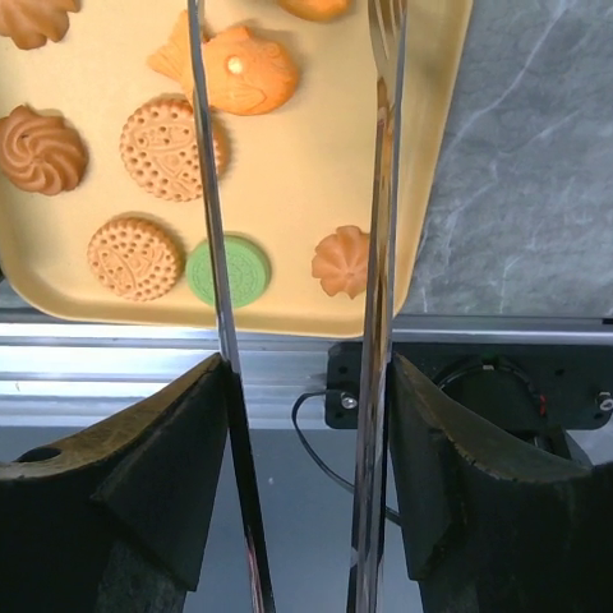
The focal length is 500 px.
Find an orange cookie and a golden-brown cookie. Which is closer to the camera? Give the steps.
Orange cookie: pixel (157, 143), depth: about 23.4 cm
Golden-brown cookie: pixel (134, 258), depth: about 26.7 cm
Comparison: 23.4 < 26.7
Closer to the camera: orange cookie
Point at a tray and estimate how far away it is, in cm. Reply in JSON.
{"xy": [296, 181], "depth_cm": 25.5}
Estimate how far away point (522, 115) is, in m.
0.243
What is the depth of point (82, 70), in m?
0.223
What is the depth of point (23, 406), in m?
0.341
